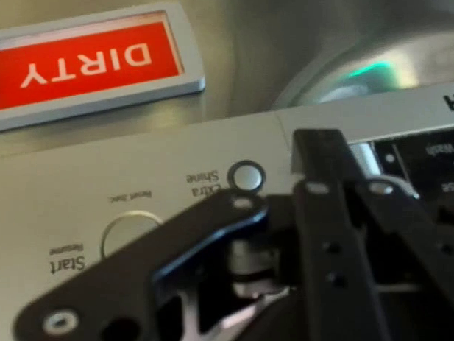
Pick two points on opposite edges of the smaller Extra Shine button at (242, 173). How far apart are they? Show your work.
Real size ≈ 1.3 cm
Edge pixels: (228, 170), (265, 179)
Apparent size = √((265 − 228)² + (179 − 170)²) = 38 px
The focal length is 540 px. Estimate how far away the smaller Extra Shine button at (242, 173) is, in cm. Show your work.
Depth = focal length × real size / apparent size = 540 × 1.3 / 38 = 18.5 cm
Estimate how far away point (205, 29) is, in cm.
25.0
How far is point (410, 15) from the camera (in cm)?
26.0
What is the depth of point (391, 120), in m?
0.203
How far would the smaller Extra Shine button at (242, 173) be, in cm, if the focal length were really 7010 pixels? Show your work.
Depth = focal length × real size / apparent size = 7010 × 1.3 / 38 = 239.8 cm
